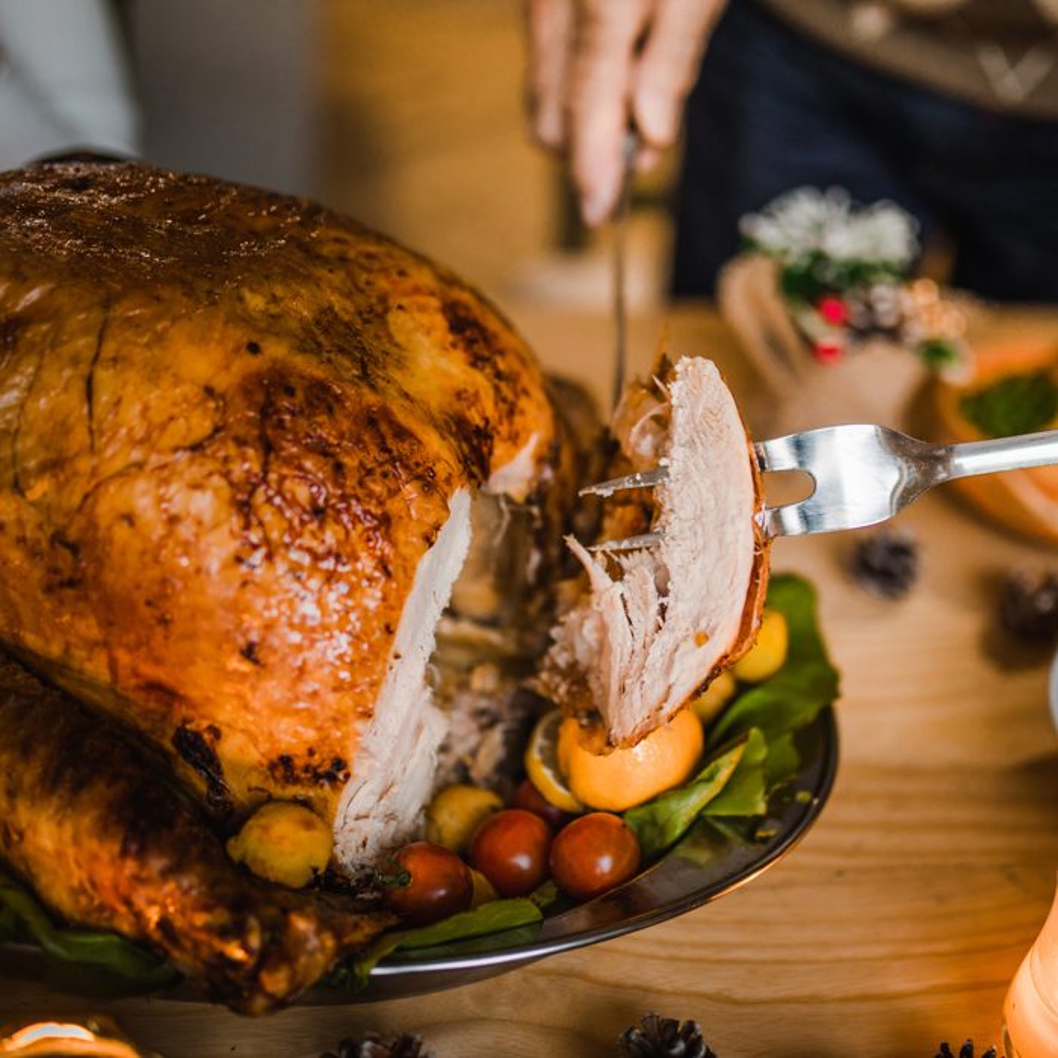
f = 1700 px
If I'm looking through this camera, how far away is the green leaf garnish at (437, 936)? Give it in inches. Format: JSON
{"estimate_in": 20.9}

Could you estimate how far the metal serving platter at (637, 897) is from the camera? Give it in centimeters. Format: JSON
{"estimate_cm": 55.4}

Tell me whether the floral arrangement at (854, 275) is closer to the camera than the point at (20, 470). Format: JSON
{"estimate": false}

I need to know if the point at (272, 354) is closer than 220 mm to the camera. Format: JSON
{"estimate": false}

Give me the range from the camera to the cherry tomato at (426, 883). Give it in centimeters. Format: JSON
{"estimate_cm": 55.0}

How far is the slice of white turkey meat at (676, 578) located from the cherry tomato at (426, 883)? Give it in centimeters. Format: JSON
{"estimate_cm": 12.8}

